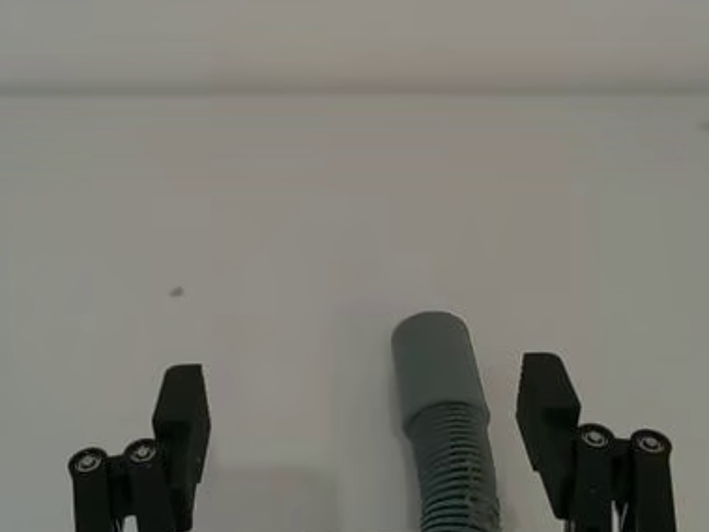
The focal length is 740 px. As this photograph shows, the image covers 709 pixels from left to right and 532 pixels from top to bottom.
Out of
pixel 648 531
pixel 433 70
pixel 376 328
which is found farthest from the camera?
pixel 433 70

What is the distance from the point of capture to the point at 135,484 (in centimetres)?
14.1

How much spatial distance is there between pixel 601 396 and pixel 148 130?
243 mm

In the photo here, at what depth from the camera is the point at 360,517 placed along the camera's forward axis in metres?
0.22

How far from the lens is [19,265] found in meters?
0.30

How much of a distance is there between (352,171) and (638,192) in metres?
0.12

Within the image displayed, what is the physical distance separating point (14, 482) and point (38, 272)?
0.314 ft

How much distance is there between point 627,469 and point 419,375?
0.283 feet

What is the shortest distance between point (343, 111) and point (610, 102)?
0.13 metres

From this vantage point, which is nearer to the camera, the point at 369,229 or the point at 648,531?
the point at 648,531

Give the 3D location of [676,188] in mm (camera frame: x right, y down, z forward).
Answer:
(137, -33, 317)

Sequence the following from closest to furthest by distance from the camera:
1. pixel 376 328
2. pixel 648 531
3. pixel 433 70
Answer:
pixel 648 531 < pixel 376 328 < pixel 433 70

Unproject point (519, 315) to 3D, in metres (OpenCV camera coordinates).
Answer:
(0.060, 0.018, 0.272)

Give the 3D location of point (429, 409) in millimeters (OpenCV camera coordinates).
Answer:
(22, 42, 216)

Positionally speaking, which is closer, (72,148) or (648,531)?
(648,531)

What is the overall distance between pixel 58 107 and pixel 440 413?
275mm

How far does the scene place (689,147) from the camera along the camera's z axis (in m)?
0.34

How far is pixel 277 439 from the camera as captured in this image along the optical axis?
0.785 ft

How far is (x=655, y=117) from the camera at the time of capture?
35.1cm

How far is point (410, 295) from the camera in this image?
0.917 feet

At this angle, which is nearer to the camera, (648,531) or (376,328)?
(648,531)

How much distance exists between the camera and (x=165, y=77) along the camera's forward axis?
1.278ft

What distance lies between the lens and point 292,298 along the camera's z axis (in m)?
0.28
